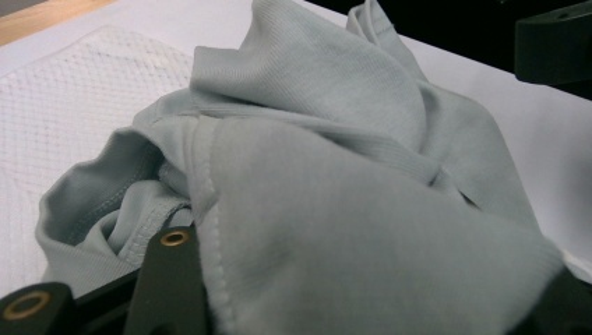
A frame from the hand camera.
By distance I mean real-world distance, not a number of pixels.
distance from the point at (517,112) to the point at (23,67) is roughly 38.1 cm
The range from the camera to the point at (60,39) is 26.4 cm.
In this photo, of the point at (176,277) and the point at (23,67), the more distant one is the point at (23,67).
Of the two, the point at (517,112) and the point at (373,62), the one nearest the camera is the point at (373,62).
The camera is separated from the point at (104,34) by 26.8 cm.
